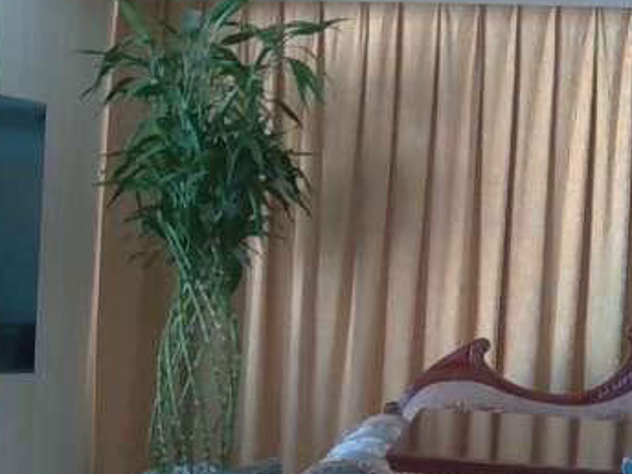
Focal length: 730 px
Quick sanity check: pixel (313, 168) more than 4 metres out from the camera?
No.

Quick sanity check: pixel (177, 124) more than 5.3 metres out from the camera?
No.

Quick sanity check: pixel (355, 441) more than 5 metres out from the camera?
No.

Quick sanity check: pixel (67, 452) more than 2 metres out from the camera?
Yes.

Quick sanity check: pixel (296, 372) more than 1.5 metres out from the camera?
Yes.

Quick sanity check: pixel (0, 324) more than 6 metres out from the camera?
No.

